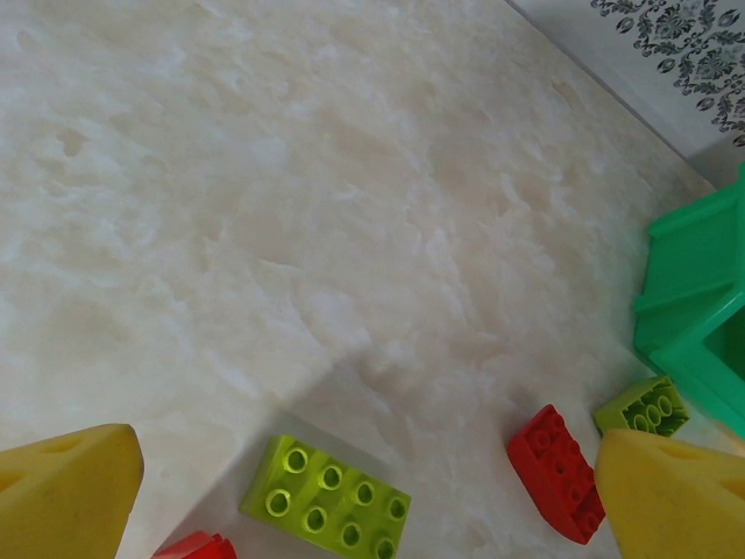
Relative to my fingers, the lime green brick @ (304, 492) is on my left.
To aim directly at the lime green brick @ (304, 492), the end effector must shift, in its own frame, down.
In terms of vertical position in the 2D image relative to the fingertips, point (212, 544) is further down.
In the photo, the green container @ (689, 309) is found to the right of the gripper.
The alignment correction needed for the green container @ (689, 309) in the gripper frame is 21.8 centimeters right and 7.8 centimeters down.
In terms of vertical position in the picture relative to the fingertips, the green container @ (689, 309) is further up.
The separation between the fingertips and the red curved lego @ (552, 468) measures 18.0 centimeters.
